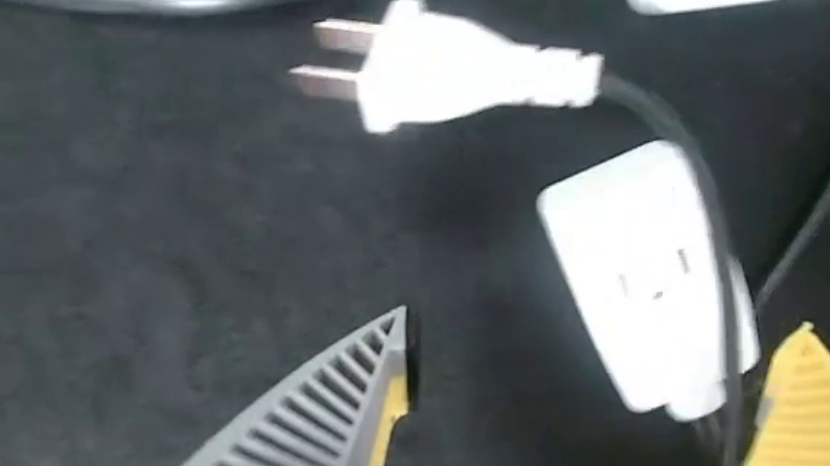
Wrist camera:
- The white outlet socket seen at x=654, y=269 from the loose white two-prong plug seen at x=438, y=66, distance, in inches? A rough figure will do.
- About 2 in, straight-line.
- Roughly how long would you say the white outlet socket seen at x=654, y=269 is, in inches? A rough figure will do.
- Around 2 in long.
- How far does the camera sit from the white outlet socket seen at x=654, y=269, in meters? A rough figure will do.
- The white outlet socket seen at x=654, y=269 sits about 0.13 m away.
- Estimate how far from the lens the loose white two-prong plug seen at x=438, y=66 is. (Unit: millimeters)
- 117 mm, roughly.
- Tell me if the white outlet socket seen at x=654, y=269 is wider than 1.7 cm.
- Yes
